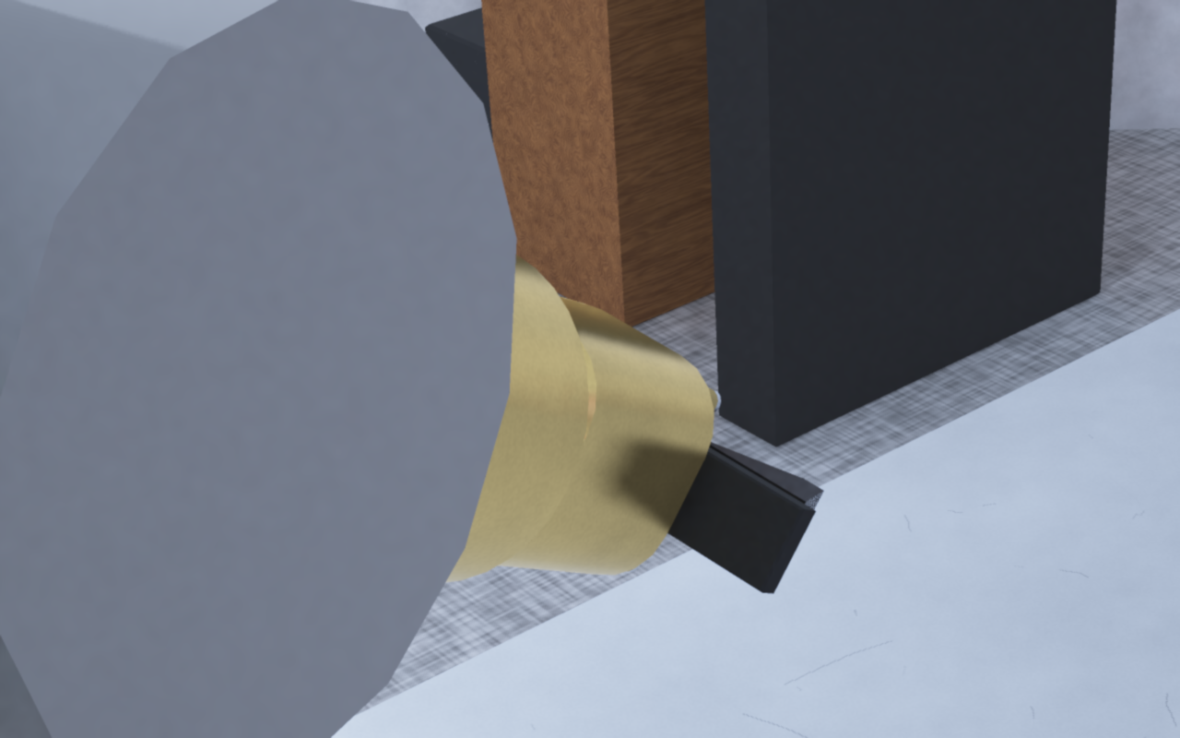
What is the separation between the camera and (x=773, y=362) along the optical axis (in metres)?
2.153

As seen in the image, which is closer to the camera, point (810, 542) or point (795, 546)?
point (795, 546)

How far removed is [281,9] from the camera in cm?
26.3

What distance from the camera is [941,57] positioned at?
2.149 meters

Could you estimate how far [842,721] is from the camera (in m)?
0.624

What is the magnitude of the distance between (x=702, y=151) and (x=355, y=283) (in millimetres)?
2134

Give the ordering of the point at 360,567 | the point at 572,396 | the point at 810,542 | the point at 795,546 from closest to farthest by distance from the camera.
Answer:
the point at 360,567, the point at 572,396, the point at 795,546, the point at 810,542

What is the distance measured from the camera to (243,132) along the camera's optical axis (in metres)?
0.261

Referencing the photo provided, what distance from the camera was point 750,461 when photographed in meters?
0.459

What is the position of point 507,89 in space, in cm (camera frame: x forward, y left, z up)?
(245.0, 8.8, 29.9)

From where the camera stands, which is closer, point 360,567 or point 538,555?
point 360,567

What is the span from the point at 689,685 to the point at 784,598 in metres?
0.050

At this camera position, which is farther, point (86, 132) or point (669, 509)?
point (669, 509)

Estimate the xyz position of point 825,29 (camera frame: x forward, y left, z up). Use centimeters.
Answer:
(203.9, -20.9, 30.2)

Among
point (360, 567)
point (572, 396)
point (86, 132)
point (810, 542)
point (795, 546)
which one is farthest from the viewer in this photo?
point (810, 542)

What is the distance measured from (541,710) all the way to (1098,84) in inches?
70.67

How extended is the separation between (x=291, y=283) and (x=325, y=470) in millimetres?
27

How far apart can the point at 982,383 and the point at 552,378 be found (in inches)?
76.89

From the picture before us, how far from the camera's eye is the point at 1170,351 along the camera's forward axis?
795mm

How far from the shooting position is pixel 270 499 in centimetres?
28.1

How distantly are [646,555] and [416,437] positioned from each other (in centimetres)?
13.6

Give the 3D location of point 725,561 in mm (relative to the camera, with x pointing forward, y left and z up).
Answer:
(434, -26, -36)

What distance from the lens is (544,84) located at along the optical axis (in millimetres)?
2390
